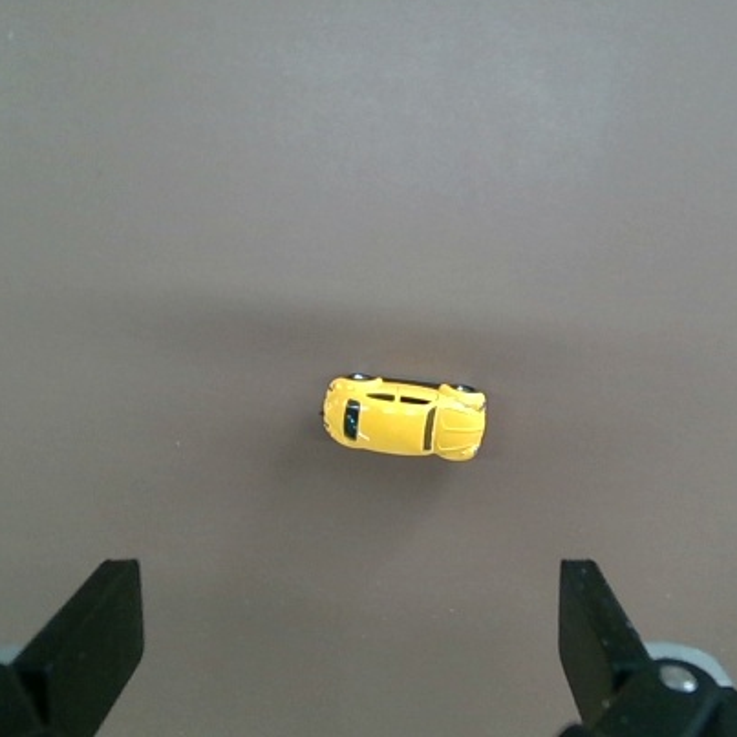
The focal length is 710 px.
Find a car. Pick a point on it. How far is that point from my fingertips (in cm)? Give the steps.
Where the fingertips would meet: pixel (352, 574), depth ≈ 16.4 cm
Car: pixel (408, 419), depth ≈ 44.0 cm
Forward = object depth − fingertip depth = 44.0 − 16.4 = 27.6 cm
Right of the fingertips ≈ 1.8 cm
Down from the fingertips ≈ 0.8 cm
Distance = √(forward² + right² + down²) = √(27.6² + 1.8² + 0.8²) = 27.7 cm
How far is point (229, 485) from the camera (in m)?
0.488
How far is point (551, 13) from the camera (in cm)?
43.5
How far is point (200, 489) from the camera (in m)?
0.489
